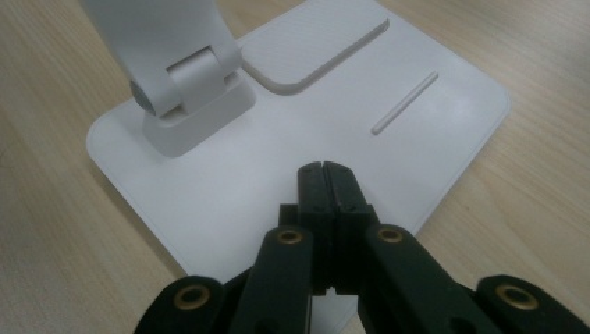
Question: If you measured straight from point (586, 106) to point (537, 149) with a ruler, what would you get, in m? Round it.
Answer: A string stretched from point (586, 106) to point (537, 149) would measure 0.05 metres.

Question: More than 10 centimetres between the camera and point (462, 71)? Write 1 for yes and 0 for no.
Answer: 1

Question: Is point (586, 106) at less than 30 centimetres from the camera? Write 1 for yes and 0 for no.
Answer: 1

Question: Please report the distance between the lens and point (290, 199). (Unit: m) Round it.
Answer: Seen from the camera, point (290, 199) lies at a depth of 0.11 metres.

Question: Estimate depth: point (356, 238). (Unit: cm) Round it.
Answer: Point (356, 238) lies at roughly 7 centimetres from the camera.

